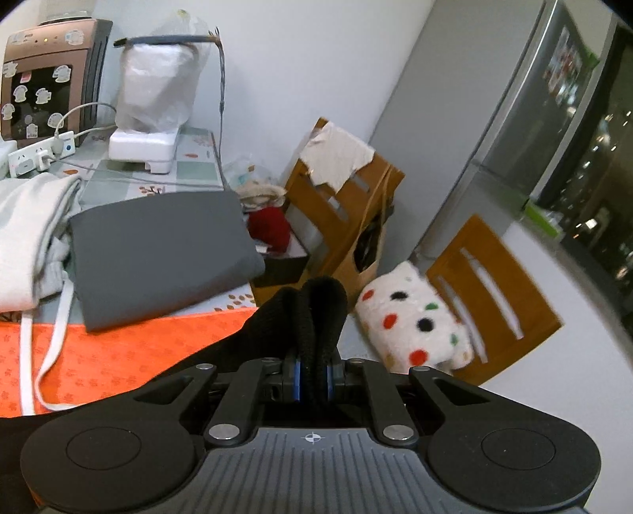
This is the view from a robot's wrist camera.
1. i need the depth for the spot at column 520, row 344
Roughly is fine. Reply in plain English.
The distance from the camera to the spot at column 520, row 344 comes out to 56 cm.
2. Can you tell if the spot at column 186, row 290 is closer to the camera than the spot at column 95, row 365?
No
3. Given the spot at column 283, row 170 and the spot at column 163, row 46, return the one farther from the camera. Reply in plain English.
Between the spot at column 283, row 170 and the spot at column 163, row 46, the more distant from the lens is the spot at column 283, row 170.
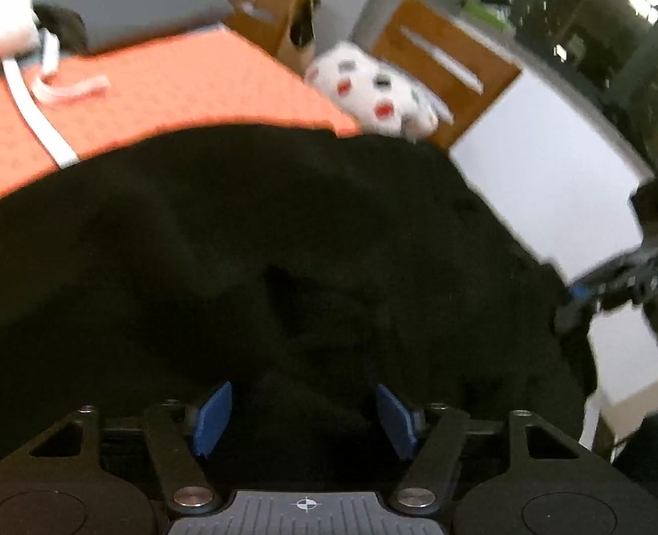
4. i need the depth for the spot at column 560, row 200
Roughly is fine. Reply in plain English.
The distance from the camera to the spot at column 560, row 200 comes out to 139 cm.
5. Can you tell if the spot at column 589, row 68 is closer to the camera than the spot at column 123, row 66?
No
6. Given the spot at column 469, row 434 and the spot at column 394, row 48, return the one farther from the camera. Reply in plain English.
Between the spot at column 469, row 434 and the spot at column 394, row 48, the more distant from the lens is the spot at column 394, row 48.
